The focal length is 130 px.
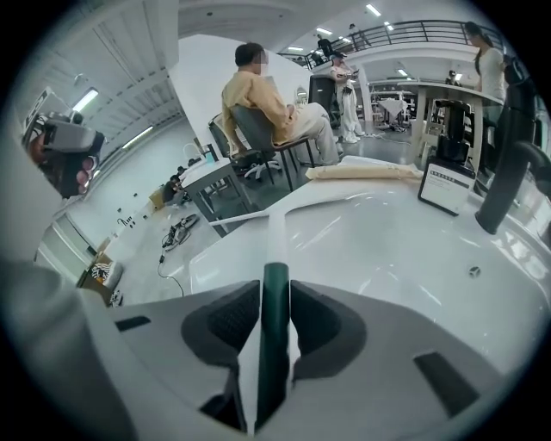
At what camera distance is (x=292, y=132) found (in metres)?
0.842

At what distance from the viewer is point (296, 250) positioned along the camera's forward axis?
0.513 ft

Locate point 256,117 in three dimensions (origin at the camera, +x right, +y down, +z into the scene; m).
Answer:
(-0.114, -0.658, 0.727)

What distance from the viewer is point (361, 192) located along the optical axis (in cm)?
18.0

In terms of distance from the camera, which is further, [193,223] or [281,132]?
[193,223]

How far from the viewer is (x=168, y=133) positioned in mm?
3044

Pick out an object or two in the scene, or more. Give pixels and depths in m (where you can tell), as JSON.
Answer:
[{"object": "squeegee", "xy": [274, 319], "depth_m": 0.085}, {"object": "small sign card", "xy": [445, 186]}]

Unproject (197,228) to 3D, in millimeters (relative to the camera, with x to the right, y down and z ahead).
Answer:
(-1185, 174, 1829)

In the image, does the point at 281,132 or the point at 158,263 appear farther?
the point at 158,263

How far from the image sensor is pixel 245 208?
3.853ft

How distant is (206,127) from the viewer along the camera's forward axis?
189.7cm

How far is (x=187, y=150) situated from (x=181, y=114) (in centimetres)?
126.4

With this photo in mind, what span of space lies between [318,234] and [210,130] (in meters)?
2.556

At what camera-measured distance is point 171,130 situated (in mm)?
3067

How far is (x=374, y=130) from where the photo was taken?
2219mm

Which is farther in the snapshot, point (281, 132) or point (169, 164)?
point (169, 164)

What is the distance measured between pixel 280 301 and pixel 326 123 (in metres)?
1.351

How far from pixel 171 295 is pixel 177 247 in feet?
2.522
